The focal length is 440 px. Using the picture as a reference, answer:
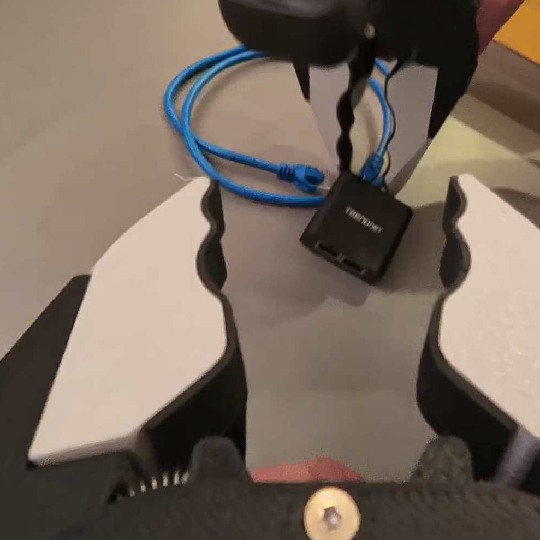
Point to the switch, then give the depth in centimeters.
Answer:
(356, 227), 25.0 centimeters

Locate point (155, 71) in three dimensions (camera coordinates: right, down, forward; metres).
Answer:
(-0.081, -0.147, 0.319)

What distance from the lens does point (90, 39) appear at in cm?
32.7

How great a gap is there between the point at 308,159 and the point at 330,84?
7.4cm

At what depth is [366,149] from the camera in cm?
30.3

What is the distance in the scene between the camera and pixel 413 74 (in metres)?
0.195

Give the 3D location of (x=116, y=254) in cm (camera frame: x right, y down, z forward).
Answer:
(-3.2, -0.5, 10.0)

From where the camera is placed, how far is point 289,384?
238 millimetres

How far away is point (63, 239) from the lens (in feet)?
0.864

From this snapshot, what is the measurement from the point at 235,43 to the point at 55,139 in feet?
0.494

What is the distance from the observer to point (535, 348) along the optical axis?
6.9 cm

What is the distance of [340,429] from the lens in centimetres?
23.1

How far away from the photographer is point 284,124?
0.308 m
